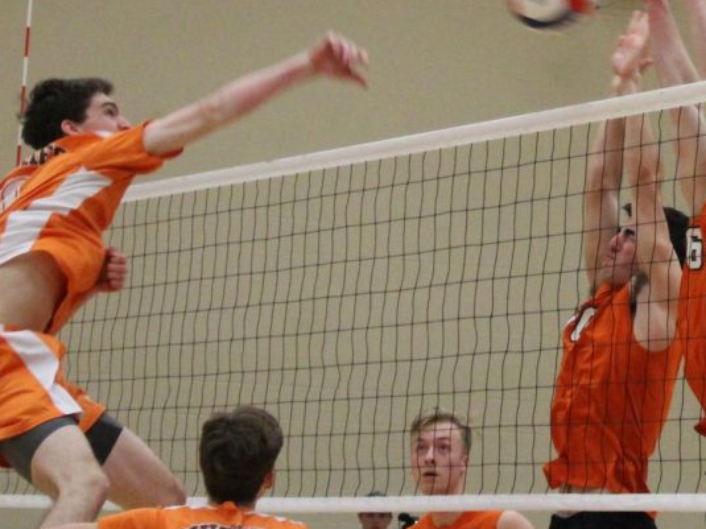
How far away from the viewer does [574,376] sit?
10932 mm

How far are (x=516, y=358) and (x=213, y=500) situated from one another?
16424 millimetres

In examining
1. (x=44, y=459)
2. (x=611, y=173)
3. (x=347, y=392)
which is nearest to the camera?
(x=44, y=459)

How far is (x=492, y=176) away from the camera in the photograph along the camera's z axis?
26.5 metres

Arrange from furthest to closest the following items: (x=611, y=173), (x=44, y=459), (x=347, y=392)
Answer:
(x=347, y=392)
(x=611, y=173)
(x=44, y=459)

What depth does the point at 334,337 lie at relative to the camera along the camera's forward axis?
1007 inches

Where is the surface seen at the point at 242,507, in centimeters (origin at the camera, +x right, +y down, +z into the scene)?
(-32, 70, 932)

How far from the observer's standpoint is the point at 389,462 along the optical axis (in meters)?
24.5

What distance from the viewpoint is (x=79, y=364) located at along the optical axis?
22424 mm

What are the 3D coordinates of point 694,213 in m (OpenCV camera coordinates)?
(1.18, -0.18, 11.05)

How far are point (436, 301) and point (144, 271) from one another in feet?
10.8

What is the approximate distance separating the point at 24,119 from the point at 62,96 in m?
0.34

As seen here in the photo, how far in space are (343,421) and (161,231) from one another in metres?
2.16

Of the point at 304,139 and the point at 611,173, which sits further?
the point at 304,139

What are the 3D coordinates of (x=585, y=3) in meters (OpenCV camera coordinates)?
(0.86, -0.97, 11.90)

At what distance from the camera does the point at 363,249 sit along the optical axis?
25.1 meters

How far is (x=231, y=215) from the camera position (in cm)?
2351

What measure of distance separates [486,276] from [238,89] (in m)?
15.4

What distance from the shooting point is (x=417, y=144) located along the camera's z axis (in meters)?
12.1

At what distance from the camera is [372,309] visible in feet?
81.3

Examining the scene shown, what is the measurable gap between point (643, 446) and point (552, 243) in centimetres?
1335

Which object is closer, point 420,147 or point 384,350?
point 420,147

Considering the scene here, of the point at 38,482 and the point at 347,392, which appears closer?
the point at 38,482
